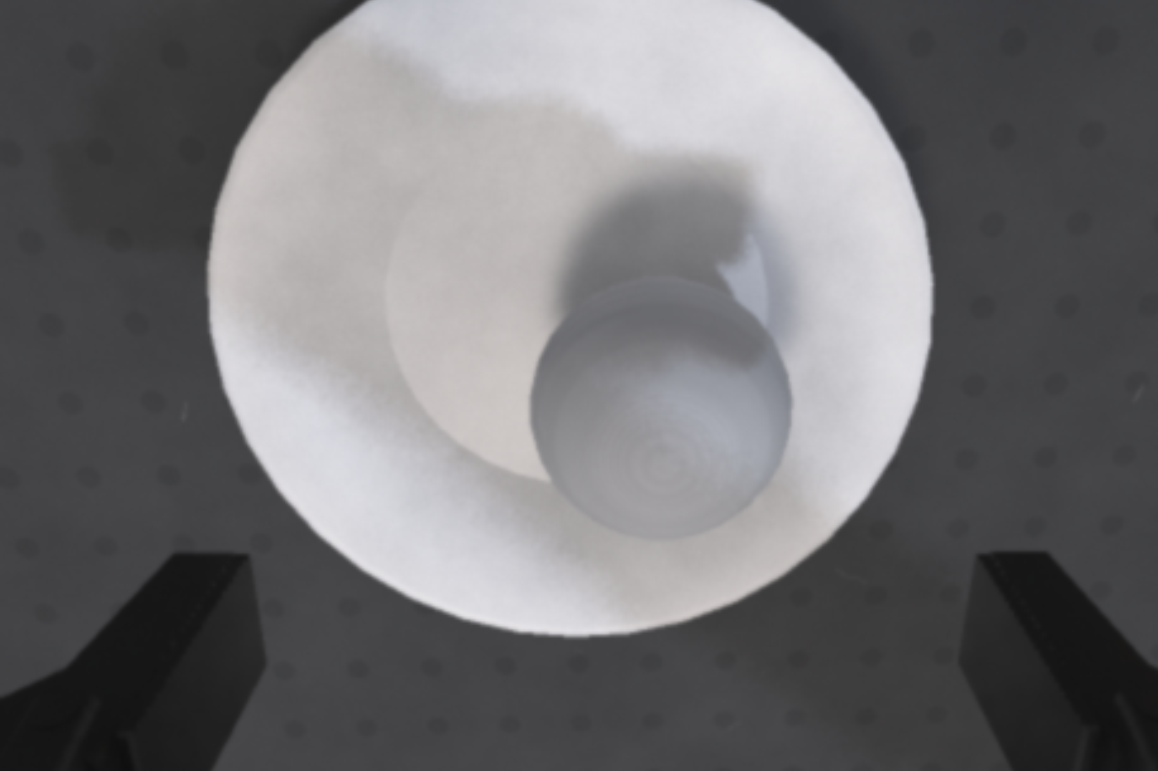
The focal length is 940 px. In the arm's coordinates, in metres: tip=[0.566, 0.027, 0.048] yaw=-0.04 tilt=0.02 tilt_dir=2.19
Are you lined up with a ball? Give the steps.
Ball: pixel (661, 408)
Spot straight below the gripper: (621, 392)
Error right in the picture ≈ 0.008 m
Error up in the picture ≈ -0.003 m
Picture right, in the arm's axes = (cos(yaw), sin(yaw)) = (cos(-0.04), sin(-0.04)) = (0.999, -0.040)
Picture up, in the arm's axes = (-sin(yaw), cos(yaw)) = (0.040, 0.999)
Move = error right × picture right + error up × picture up = 0.008 × (0.999, -0.040) + (-0.003) × (0.040, 0.999) = (0.008, -0.003) m
Goal = tip + move = (0.566, 0.027) + (0.008, -0.003) = (0.574, 0.024) m
Length of the move = √(0.008² + (-0.003)²) = 0.009 m
Lined up (within 0.02 m)? 0.009 < 0.02, so yes
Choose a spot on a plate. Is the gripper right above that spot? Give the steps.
Plate: pixel (522, 208)
Spot straight below the gripper: (621, 392)
Error right in the picture ≈ -0.028 m
Error up in the picture ≈ 0.028 m
Picture right, in the arm's axes = (cos(yaw), sin(yaw)) = (cos(-0.04), sin(-0.04)) = (0.999, -0.040)
Picture up, in the arm's axes = (-sin(yaw), cos(yaw)) = (0.040, 0.999)
Move = error right × picture right + error up × picture up = -0.028 × (0.999, -0.040) + 0.028 × (0.040, 0.999) = (-0.027, 0.029) m
Goal = tip + move = (0.566, 0.027) + (-0.027, 0.029) = (0.539, 0.056) m
Length of the move = √((-0.027)² + 0.029²) = 0.040 m
Lined up (within 0.02 m)? 0.040 ≥ 0.02, so no
